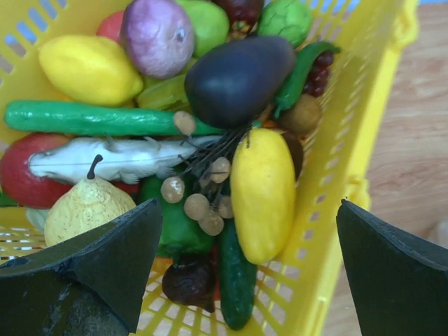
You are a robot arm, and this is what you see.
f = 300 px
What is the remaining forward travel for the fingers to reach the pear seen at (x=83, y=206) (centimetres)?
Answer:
The forward offset of the pear seen at (x=83, y=206) from the gripper's fingertips along the approach axis is 3.7 centimetres.
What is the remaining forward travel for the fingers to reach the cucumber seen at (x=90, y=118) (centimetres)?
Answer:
The forward offset of the cucumber seen at (x=90, y=118) from the gripper's fingertips along the approach axis is 12.6 centimetres.
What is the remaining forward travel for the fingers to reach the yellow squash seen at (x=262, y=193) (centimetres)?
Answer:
The forward offset of the yellow squash seen at (x=262, y=193) from the gripper's fingertips along the approach axis is 6.5 centimetres.
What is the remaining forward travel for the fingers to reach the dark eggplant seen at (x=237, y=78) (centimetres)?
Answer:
The forward offset of the dark eggplant seen at (x=237, y=78) from the gripper's fingertips along the approach axis is 15.4 centimetres.
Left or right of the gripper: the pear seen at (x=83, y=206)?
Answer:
Relative to my fingers, the pear seen at (x=83, y=206) is on my left.
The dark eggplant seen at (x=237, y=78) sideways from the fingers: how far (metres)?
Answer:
Measured sideways from the fingers, the position of the dark eggplant seen at (x=237, y=78) is 0.012 metres to the left.
